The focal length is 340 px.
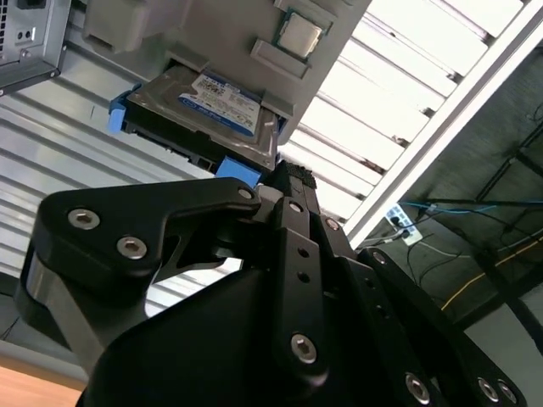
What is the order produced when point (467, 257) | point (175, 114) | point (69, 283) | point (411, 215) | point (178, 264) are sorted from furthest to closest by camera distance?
point (467, 257) > point (411, 215) > point (175, 114) > point (178, 264) > point (69, 283)

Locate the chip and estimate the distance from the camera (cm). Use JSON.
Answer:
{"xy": [299, 35], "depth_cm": 30.3}

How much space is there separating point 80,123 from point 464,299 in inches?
72.09

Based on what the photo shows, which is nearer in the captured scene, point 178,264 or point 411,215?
point 178,264

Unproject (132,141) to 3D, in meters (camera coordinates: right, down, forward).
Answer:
(-0.157, -0.070, 0.385)

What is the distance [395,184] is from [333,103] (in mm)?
127

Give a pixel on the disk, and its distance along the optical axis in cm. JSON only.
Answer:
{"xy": [213, 106], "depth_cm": 25.5}

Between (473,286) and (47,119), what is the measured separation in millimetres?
1802

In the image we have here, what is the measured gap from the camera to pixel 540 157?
4.030ft

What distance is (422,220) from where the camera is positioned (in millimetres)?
1292

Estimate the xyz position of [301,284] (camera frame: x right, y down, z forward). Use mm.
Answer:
(8, 20, 81)

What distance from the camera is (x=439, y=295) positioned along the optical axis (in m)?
1.64

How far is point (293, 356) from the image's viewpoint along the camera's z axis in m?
0.06

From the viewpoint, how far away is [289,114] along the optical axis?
0.32 m

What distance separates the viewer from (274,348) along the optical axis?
0.201ft

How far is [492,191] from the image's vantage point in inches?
51.29

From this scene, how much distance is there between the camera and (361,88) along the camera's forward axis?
1.125 feet

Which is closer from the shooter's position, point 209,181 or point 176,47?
point 209,181

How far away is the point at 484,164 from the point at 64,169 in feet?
4.52
